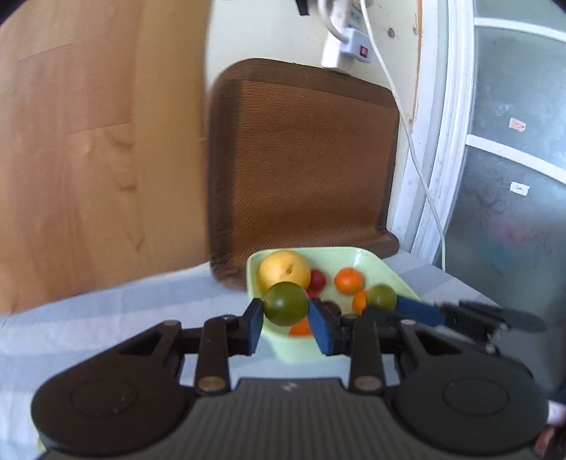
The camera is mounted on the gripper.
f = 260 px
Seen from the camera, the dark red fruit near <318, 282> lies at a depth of 34.1 centimetres.
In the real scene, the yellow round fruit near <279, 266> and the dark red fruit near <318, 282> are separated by 6.6 centimetres, point to point.
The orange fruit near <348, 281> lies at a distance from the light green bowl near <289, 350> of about 14.6 centimetres.
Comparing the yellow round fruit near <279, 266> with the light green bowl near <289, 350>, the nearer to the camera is the light green bowl.
